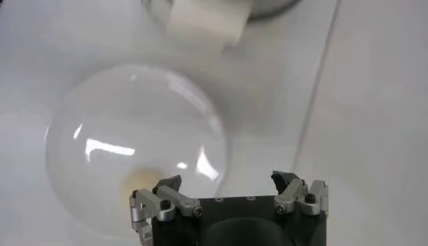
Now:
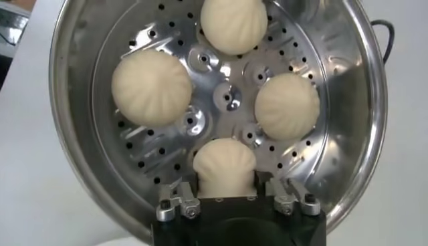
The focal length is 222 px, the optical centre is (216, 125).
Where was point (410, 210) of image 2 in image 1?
[412, 70]
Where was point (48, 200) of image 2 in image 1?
[79, 21]
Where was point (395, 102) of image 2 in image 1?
out of view
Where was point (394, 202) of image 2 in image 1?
[397, 60]
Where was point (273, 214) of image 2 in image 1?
on the gripper
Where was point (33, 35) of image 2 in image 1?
out of view
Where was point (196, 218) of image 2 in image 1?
on the gripper
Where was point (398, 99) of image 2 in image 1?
out of view
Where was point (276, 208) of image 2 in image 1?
on the gripper
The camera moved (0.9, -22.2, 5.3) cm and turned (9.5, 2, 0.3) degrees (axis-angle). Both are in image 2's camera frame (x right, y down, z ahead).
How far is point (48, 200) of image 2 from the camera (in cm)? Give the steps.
Match in image 1: (79, 21)
Lens distortion: small
With the camera's turn undone = (79, 21) rotated by (-9.5, -2, -0.3) degrees = (76, 62)
Shift in y = 62 - 200 = -138 px
Pixels from centre = 62 - 125 = -63 px
Depth = (focal length * move down - pixels from centre * move ahead) / shift = (222 * (-22.2) - (-63) * 5.3) / (-138) = (-4928.4 - (-333.9)) / (-138) = -4594.5 / (-138) = 33.3 cm
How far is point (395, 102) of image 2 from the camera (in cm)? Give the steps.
Match in image 1: out of view, so can't triangulate
Depth ≈ 48.1 cm
